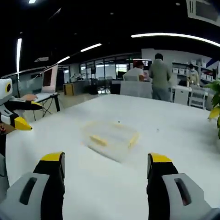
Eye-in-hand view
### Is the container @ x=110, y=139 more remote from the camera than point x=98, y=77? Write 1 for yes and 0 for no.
0

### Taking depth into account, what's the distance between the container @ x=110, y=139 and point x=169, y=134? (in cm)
27.1 centimetres

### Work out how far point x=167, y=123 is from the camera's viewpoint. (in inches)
18.7 inches

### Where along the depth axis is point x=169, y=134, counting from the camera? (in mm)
377 millimetres

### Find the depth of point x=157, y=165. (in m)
0.073 metres

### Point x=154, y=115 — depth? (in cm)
57.1 centimetres

